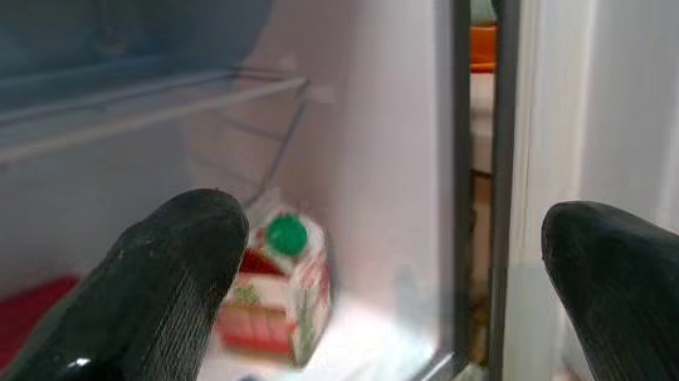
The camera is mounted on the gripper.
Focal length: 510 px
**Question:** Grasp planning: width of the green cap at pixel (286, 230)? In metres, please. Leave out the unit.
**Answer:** 0.031

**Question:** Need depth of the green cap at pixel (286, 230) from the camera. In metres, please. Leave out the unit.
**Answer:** 0.357

